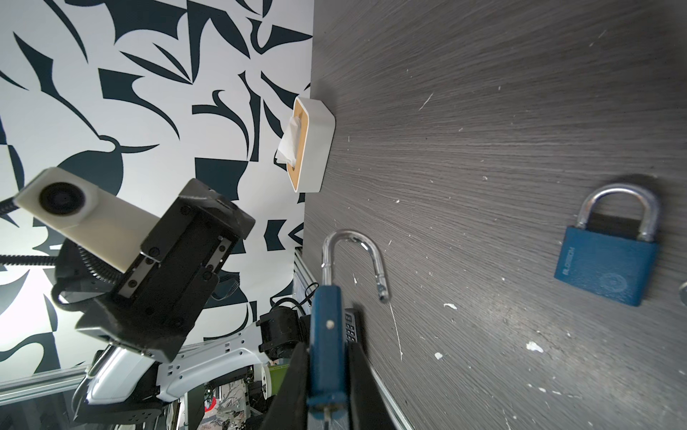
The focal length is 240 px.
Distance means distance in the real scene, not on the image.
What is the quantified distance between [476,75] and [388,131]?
0.130 meters

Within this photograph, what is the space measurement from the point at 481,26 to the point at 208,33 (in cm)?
61.8

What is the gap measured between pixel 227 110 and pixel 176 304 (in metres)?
0.573

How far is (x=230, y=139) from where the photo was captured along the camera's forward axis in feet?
2.154

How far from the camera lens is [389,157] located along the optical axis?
1.121 feet

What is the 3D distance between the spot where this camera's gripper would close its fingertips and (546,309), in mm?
183

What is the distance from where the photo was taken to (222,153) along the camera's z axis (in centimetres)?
65.7

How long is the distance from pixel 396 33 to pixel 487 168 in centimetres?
22.2

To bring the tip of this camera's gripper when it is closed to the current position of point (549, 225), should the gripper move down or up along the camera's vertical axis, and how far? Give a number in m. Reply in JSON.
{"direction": "up", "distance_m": 0.045}

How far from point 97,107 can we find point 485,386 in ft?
2.698

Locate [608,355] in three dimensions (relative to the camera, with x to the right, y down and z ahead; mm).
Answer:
(175, 80, 149)

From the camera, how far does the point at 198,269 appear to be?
0.656ft

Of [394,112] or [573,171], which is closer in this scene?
[573,171]

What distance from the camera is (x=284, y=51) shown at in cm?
65.3

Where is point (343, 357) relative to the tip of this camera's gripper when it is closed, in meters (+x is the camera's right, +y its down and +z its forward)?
(0.006, -0.008, -0.016)

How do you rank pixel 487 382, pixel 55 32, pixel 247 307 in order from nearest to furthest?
pixel 487 382 < pixel 55 32 < pixel 247 307

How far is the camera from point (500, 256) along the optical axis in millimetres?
206

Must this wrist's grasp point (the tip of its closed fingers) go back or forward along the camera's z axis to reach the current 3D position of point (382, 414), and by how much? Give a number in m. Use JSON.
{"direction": "back", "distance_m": 0.036}

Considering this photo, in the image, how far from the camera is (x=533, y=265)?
0.184m

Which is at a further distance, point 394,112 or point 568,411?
point 394,112

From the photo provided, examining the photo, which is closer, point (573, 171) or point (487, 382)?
point (573, 171)

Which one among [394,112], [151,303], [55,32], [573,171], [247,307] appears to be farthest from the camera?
[247,307]

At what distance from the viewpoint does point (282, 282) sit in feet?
2.716

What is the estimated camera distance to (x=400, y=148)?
318 mm

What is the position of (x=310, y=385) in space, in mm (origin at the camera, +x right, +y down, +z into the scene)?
(-5, 47, 72)

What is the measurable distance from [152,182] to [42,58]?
0.286m

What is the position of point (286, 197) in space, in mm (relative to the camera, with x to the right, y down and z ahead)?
(-131, -59, 758)
